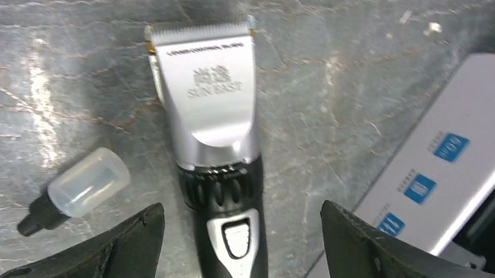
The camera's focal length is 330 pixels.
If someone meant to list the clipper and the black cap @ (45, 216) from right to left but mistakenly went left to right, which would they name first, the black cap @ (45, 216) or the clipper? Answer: the black cap
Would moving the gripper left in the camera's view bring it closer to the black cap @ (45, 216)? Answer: yes
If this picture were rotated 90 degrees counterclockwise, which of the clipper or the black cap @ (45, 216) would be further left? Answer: the clipper
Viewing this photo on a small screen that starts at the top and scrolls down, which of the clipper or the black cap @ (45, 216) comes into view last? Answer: the black cap
